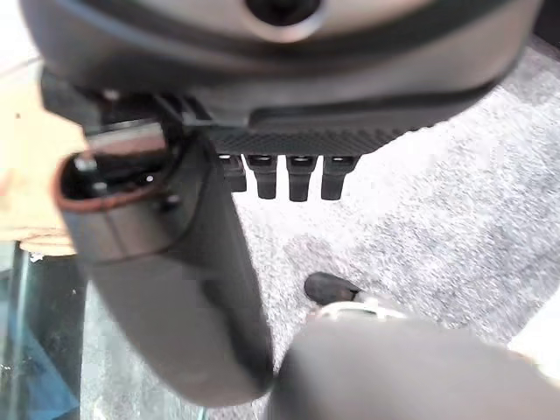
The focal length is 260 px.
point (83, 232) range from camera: 5.3 centimetres.
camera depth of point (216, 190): 6.5 centimetres.
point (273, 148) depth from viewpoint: 8.8 centimetres.
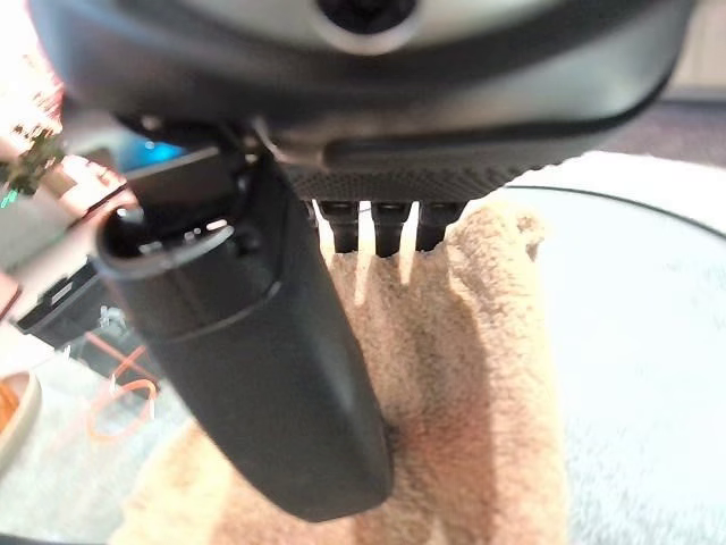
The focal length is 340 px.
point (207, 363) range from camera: 6.2 centimetres.
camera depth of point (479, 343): 13.0 centimetres.
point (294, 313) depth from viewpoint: 6.4 centimetres.
